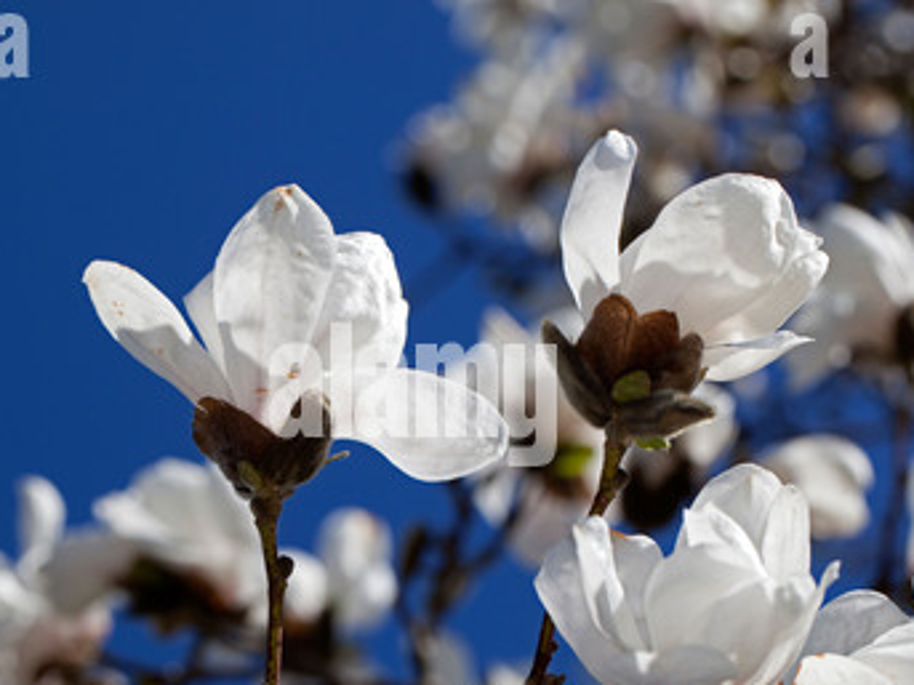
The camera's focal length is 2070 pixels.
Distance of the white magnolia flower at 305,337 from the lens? 42.0 centimeters.
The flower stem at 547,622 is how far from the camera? 42.2 centimeters.
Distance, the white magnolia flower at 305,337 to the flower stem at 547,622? 7.6 centimeters.
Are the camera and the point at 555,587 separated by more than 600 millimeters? No.
